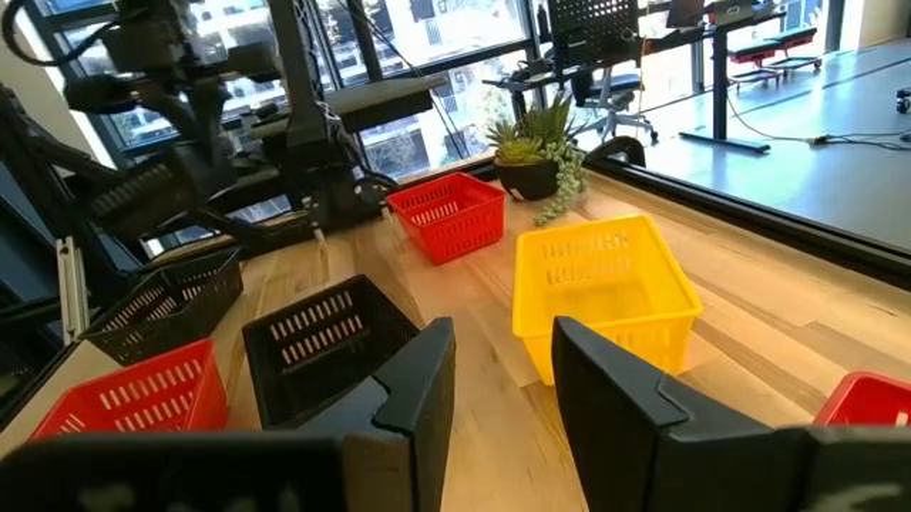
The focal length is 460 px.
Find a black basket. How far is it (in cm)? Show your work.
Pixel: (201, 292)
Endpoints: (86, 339), (241, 281)
Apparent span = √((241 - 86)² + (339 - 281)²) = 165 px
Actual span ≈ 17.5 cm
Depth = focal length · actual span / apparent span = 460 · 17.5 / 165 = 48.8 cm
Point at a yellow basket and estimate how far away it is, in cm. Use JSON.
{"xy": [599, 275], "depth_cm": 41.2}
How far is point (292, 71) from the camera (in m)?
0.595
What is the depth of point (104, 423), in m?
0.352
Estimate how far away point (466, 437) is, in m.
0.295
